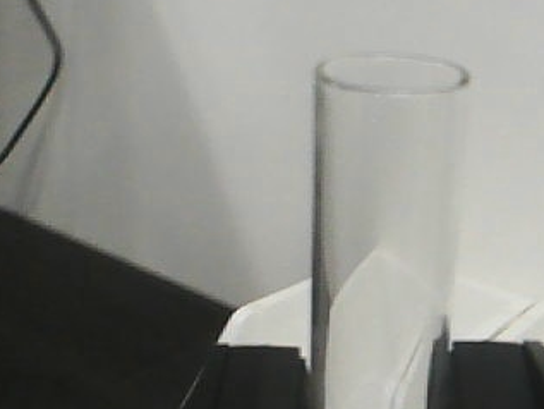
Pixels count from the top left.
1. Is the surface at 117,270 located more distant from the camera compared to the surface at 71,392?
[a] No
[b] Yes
[b] Yes
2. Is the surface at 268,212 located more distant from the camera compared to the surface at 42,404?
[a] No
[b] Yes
[b] Yes
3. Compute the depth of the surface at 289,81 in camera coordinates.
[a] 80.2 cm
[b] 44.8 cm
[a] 80.2 cm
